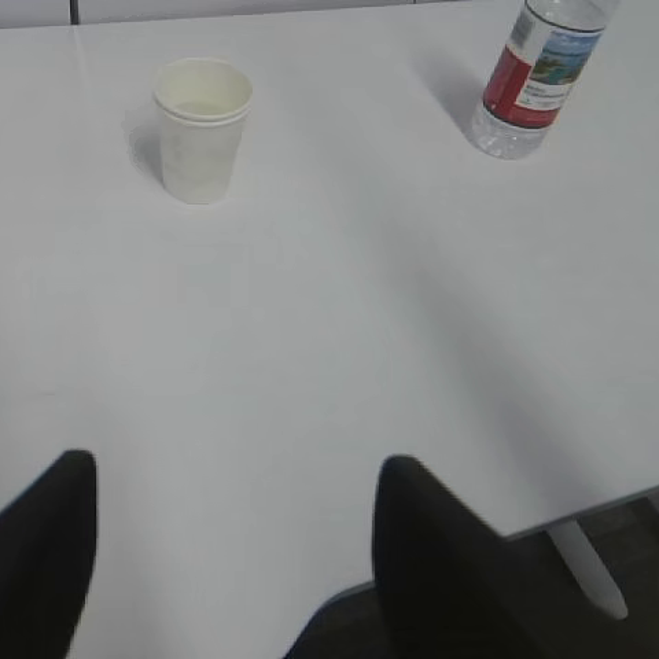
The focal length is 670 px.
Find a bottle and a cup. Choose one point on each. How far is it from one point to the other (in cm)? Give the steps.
Bottle: pixel (555, 33), depth ≈ 49.8 cm
Cup: pixel (201, 95), depth ≈ 49.6 cm
Difference across the image ≈ 26.3 cm
Depth difference = 49.8 − 49.6 = 0.2 cm
Straight-line distance = √(difference across the image² + depth difference²) = √(26.3² + 0.2²) = 26.3 cm
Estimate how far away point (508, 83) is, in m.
0.542
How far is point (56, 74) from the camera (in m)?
0.599
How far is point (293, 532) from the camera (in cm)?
34.8
